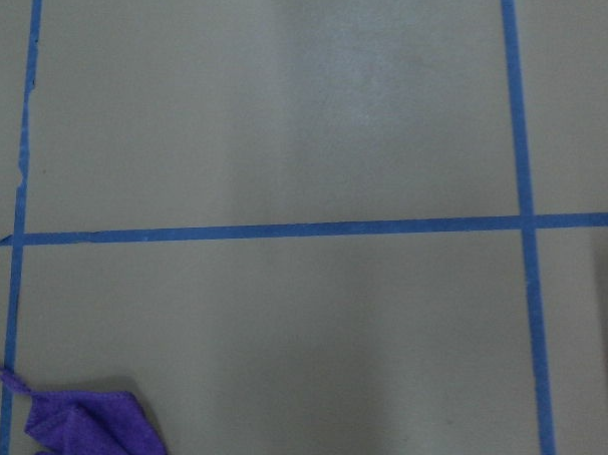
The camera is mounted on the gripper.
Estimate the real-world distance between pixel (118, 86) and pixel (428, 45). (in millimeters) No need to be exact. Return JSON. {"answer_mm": 256}
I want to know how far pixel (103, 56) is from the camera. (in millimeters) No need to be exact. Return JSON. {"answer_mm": 398}
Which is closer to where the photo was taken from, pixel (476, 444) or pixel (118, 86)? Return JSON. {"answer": "pixel (476, 444)"}
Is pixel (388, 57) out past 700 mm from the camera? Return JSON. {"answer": false}
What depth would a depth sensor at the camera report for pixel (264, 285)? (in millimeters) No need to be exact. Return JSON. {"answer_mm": 353}
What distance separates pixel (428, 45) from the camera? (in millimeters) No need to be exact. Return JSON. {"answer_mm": 360}
